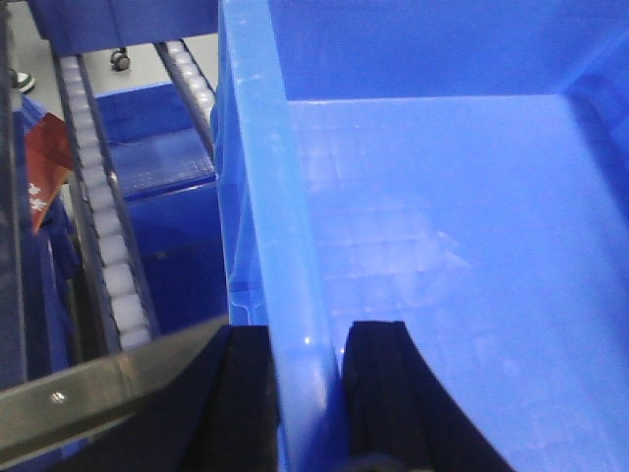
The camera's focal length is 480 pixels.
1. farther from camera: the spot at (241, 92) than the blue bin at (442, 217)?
No
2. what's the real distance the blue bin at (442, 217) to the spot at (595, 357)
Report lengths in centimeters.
It's about 13.2 centimeters.
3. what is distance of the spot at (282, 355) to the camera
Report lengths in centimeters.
10.8 centimeters from the camera.
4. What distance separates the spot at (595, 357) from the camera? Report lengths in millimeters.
The camera is 317 millimeters from the spot at (595, 357).
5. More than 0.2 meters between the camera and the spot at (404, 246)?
Yes
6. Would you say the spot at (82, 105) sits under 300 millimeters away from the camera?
No
